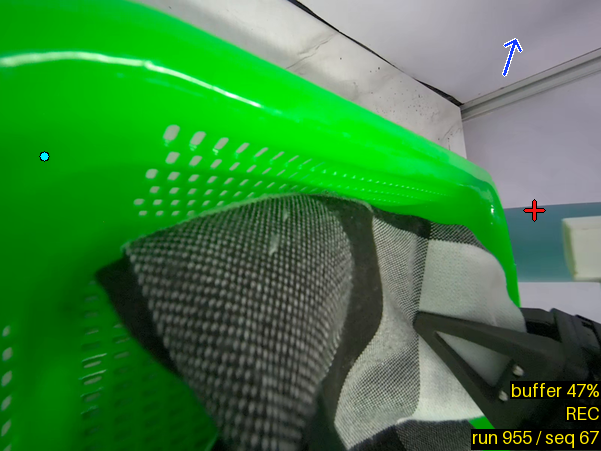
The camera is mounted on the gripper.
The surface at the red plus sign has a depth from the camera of thirty-three centimetres.
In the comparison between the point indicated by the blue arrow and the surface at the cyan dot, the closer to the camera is the surface at the cyan dot.
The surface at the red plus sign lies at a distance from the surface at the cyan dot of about forty-four centimetres.
